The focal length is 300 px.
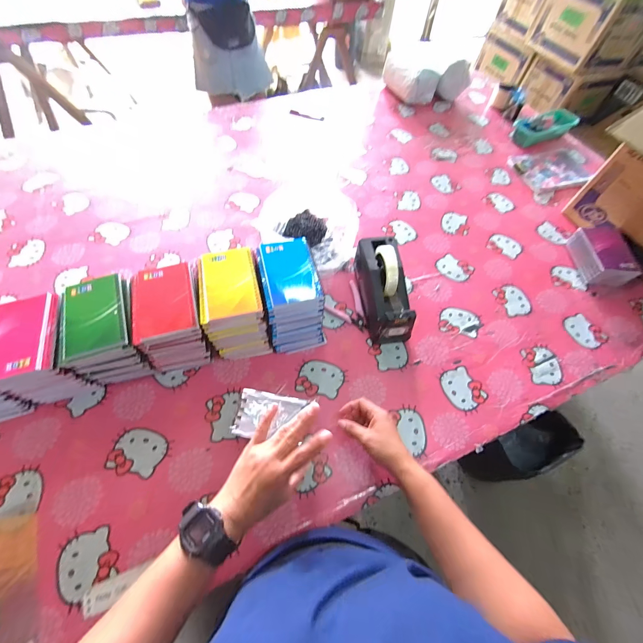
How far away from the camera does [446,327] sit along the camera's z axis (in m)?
0.627

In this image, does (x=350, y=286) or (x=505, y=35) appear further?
(x=505, y=35)

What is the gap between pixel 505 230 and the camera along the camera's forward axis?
2.548 feet

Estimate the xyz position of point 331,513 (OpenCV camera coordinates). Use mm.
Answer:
(16, 293, 458)

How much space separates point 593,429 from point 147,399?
1.825 metres

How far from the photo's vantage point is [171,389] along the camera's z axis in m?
0.534

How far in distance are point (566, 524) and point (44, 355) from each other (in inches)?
67.03

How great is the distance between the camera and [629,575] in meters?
1.134

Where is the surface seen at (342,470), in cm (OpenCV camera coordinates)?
(3.5, 24.4, 49.0)

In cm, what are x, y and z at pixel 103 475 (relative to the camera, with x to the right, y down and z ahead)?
(-33.9, 23.9, 46.6)

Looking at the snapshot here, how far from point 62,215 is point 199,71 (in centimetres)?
115.5

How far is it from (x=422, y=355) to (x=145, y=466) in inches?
20.47

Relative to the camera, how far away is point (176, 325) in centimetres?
45.7

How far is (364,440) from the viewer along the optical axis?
426 millimetres

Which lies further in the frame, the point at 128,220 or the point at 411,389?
the point at 128,220

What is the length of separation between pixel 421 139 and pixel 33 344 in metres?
1.103

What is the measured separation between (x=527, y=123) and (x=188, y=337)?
1168 millimetres

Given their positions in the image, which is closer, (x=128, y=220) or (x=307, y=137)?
(x=128, y=220)

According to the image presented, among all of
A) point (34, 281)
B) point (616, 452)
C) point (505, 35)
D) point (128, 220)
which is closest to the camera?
point (34, 281)

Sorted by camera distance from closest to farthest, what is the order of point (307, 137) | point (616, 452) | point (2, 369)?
point (2, 369) < point (307, 137) < point (616, 452)

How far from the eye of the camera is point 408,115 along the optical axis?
1046mm

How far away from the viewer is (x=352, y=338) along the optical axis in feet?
1.982

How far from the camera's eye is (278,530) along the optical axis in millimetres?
444
